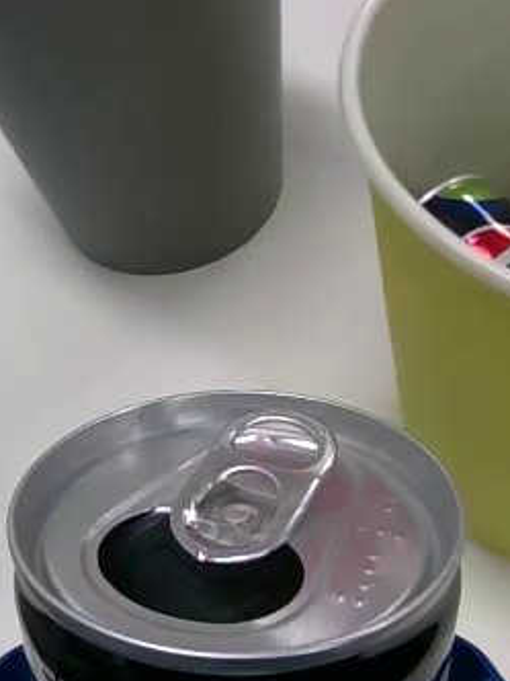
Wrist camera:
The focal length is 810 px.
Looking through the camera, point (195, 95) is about 407 mm away.
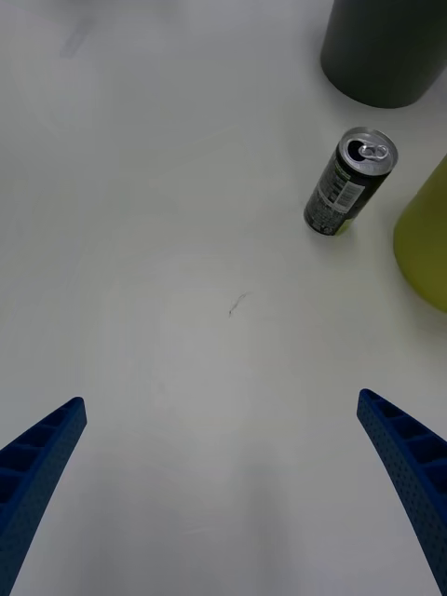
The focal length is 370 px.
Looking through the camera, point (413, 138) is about 464 mm away.
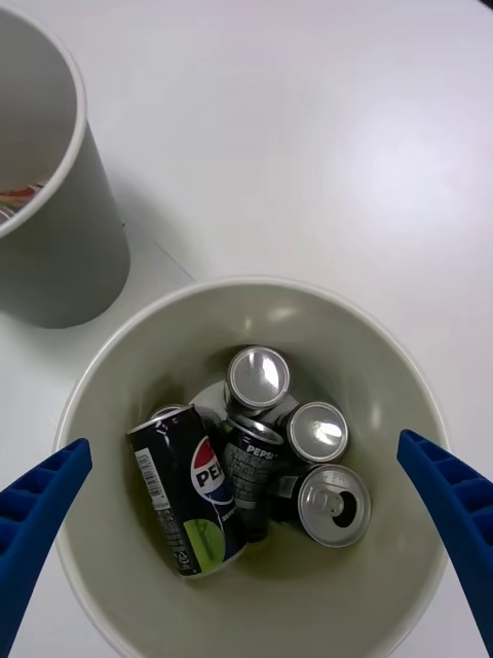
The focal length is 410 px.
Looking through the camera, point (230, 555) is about 259 mm away.
